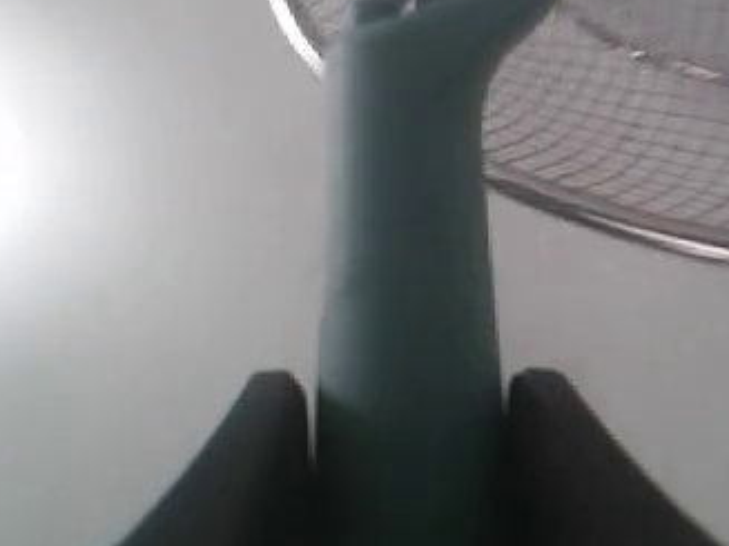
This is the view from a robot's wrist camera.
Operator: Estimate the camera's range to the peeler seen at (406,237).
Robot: 0.109 metres.
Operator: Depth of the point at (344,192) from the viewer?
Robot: 0.113 metres.
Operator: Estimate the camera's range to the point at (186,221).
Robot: 0.387 metres.
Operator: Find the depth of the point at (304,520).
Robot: 0.110 metres.
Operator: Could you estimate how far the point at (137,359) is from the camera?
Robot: 0.391 metres.
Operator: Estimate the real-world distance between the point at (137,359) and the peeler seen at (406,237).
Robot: 0.296 metres.
